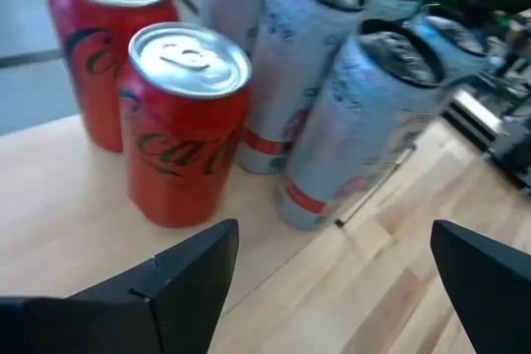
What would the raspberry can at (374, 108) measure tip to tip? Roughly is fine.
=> approximately 16 cm
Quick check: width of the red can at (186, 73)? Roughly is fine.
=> approximately 6 cm
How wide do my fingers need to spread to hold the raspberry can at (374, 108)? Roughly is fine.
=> approximately 6 cm
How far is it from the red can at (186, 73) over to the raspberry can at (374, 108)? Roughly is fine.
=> approximately 9 cm
